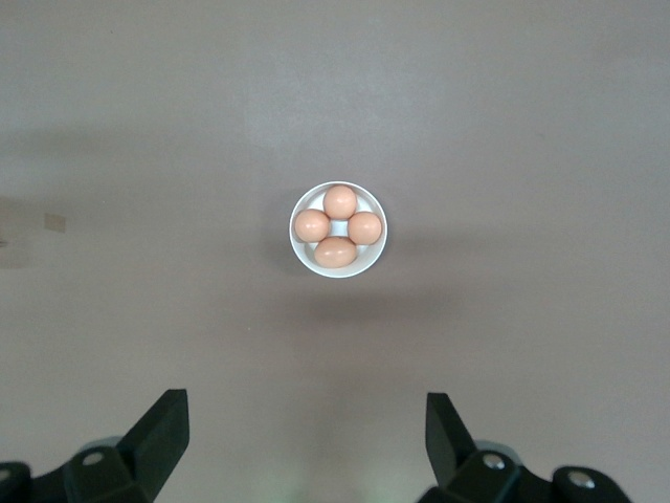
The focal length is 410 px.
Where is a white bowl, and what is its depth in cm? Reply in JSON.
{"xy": [312, 199], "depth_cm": 52.0}
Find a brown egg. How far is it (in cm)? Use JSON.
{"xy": [336, 252], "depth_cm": 50.4}
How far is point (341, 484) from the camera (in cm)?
62.7
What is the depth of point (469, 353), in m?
0.57
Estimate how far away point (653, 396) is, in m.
0.58
